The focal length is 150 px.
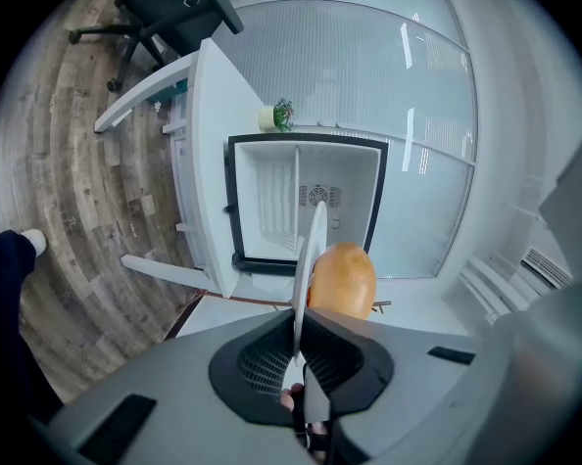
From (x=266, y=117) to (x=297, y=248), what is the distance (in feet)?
2.12

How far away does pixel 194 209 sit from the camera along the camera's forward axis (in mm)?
367

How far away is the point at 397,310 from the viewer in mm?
952

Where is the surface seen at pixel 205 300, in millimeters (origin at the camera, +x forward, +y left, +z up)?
(1096, 729, -568)

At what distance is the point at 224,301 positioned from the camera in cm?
109.8

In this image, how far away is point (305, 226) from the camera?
2.188 feet

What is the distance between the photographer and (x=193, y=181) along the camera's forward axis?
0.32 metres

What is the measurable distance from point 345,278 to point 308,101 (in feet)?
3.18

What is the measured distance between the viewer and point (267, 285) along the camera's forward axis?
506mm

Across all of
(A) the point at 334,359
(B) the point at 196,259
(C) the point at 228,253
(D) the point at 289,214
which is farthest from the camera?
(B) the point at 196,259

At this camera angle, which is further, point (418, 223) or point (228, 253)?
point (418, 223)

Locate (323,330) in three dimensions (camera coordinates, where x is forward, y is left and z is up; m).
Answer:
(0.075, -0.018, -0.057)

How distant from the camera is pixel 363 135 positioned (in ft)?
2.37

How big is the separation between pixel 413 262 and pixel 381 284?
342 mm

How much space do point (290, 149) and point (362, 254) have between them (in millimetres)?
403

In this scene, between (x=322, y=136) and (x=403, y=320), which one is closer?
(x=322, y=136)

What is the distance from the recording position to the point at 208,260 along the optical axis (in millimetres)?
434

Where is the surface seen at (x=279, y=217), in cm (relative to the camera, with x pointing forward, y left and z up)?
(65.8, 5.1, 6.6)

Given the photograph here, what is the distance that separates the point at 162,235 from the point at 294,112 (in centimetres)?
119.4

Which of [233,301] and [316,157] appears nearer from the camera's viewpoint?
[316,157]

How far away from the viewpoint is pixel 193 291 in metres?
1.18

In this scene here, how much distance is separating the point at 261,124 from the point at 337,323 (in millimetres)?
842

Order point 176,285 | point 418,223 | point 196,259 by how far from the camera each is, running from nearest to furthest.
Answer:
point 418,223 < point 176,285 < point 196,259
